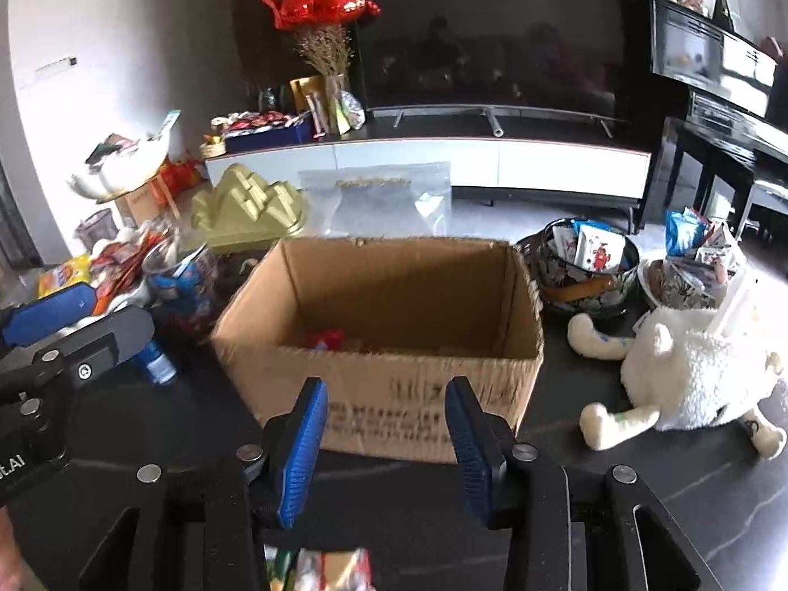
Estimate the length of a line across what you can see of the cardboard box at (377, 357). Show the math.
Actual size: about 20.1 cm
Edges: (377, 239), (377, 455)
Size in pixels = 455 - 239 = 216 px
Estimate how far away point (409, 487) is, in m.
0.28
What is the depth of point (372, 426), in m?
0.26
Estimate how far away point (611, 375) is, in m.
0.34
